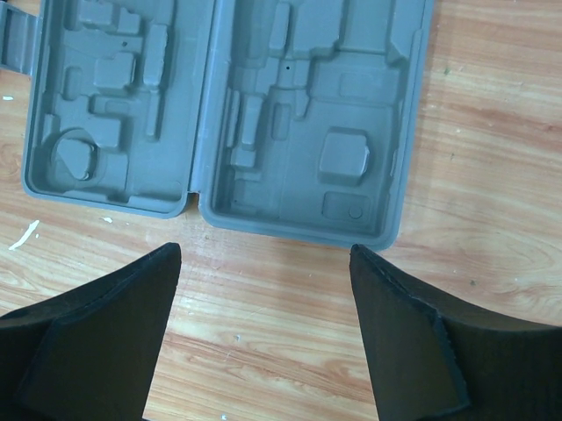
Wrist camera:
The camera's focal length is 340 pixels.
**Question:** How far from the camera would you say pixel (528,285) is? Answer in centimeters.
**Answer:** In this image, the depth of pixel (528,285) is roughly 21.1 cm.

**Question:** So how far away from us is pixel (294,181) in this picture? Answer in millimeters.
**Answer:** The depth of pixel (294,181) is 223 mm.

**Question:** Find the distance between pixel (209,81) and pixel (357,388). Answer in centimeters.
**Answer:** Between pixel (209,81) and pixel (357,388), the distance is 22.2 cm.

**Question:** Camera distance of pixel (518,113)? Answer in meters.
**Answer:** The depth of pixel (518,113) is 0.211 m.

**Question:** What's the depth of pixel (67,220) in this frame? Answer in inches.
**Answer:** Seen from the camera, pixel (67,220) lies at a depth of 10.0 in.

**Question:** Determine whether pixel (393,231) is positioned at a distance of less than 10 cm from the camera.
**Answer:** no

